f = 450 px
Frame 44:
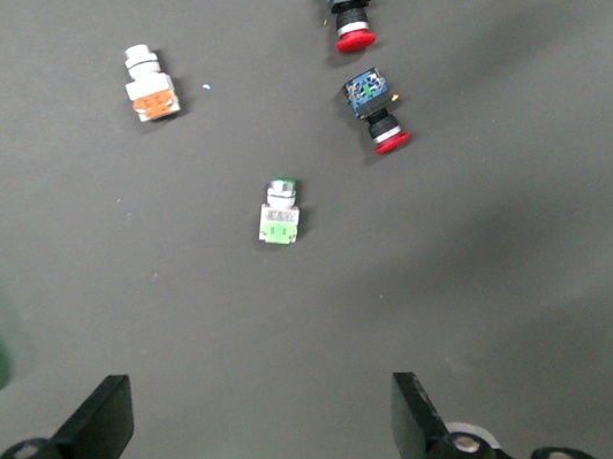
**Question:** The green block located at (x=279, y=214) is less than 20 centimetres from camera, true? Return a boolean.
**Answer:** False

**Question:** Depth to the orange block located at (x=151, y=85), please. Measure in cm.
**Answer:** Roughly 40.2 centimetres from the viewpoint.

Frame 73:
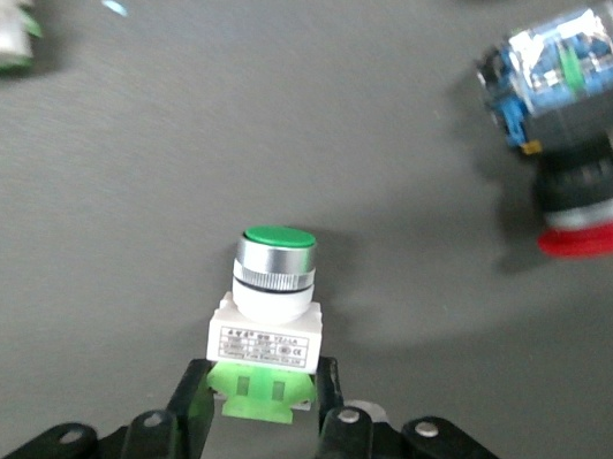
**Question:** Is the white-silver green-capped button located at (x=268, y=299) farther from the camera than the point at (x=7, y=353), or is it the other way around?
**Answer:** My answer is the point at (x=7, y=353).

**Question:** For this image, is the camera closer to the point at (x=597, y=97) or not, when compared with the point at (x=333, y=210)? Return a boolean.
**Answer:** True

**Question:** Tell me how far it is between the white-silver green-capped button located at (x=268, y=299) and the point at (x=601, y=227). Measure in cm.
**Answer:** About 11.2 centimetres, straight-line.

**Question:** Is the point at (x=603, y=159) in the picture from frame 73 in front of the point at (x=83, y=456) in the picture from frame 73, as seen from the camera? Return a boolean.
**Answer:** False

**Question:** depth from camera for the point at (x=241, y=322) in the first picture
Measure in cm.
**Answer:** 48.7 centimetres.

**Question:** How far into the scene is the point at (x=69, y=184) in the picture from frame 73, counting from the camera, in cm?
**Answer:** Its depth is about 17.1 centimetres.

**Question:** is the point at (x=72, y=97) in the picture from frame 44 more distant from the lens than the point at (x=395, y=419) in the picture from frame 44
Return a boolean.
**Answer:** True

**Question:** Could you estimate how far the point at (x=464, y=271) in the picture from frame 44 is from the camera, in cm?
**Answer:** Close to 49.8 centimetres.

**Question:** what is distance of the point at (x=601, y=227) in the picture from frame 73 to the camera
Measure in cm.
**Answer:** Close to 14.9 centimetres.

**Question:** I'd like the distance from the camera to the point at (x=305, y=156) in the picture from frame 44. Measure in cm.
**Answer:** I'd say 45.7 centimetres.

